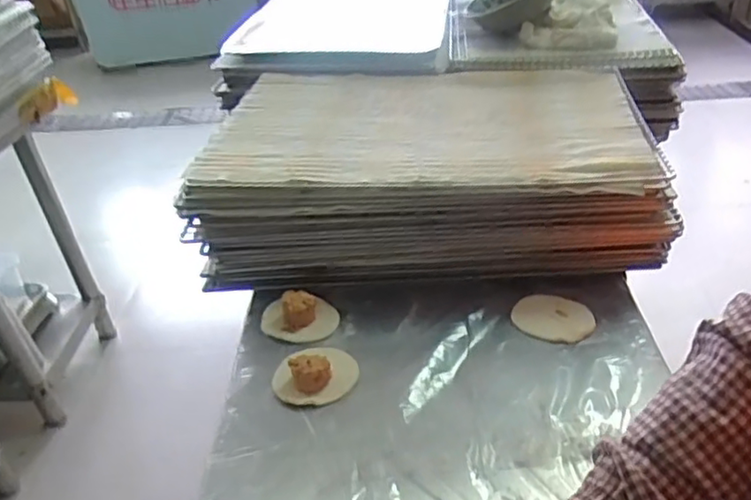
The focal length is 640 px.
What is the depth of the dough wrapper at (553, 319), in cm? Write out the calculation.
Edges: (512, 309), (594, 330)
True size ≈ 10.4 cm
Size in the image = √((594 − 512)² + (330 − 309)²) = 85 px
Distance from the camera = focal length × true size ÷ size in the image = 640 × 10.4 ÷ 85 = 78.3 cm
